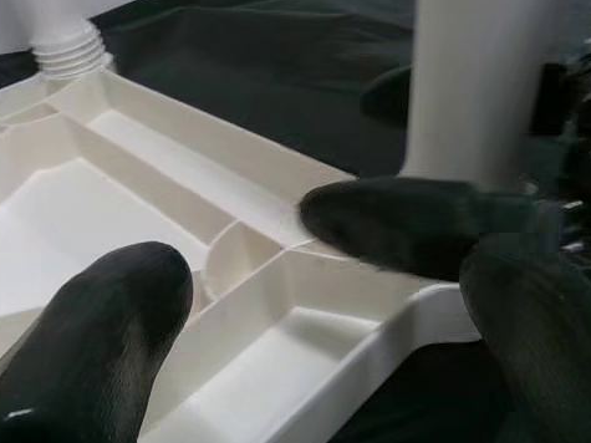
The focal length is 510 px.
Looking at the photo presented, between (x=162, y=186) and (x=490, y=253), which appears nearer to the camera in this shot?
(x=490, y=253)

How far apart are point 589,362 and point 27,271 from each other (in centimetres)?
22.7

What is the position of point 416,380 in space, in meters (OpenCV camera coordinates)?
(0.041, 0.054, 0.170)

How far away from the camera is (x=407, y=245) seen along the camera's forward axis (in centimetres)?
13.3

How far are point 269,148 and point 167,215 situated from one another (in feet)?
0.20

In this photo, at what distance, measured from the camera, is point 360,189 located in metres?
0.15

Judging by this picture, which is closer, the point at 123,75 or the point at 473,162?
the point at 473,162

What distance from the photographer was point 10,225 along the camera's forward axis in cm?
25.5

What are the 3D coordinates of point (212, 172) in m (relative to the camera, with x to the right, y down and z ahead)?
(-0.043, -0.025, 0.261)

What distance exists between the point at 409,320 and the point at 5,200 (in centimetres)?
22.7

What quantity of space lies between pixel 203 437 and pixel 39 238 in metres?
0.15

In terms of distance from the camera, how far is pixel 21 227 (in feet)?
0.83

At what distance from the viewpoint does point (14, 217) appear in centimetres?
26.1

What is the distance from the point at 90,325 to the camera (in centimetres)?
6.5

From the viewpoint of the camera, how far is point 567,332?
2.67 inches

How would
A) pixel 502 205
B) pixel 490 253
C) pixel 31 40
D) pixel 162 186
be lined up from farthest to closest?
pixel 31 40 > pixel 162 186 > pixel 502 205 > pixel 490 253

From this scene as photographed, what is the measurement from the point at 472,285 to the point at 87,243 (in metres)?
0.20

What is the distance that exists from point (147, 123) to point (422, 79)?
0.624 ft

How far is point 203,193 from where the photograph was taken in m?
0.24

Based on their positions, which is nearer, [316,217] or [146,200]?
[316,217]

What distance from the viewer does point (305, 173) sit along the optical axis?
231mm

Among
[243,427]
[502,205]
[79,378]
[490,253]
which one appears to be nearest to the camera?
[79,378]

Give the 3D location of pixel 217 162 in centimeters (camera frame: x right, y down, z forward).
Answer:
(-4.2, -3.1, 26.7)
